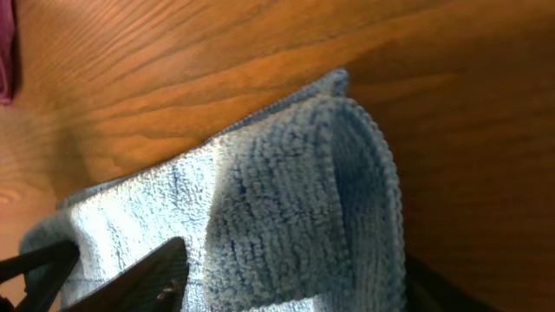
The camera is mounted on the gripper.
[request] Which horizontal and vertical shift centers the end effector on the cloth at <276, 198>?
[reply] 0.1 centimetres right / 2.5 centimetres up
[request] Estimate the camera's range to the cloth at <276, 198>.
[reply] 8.3 centimetres
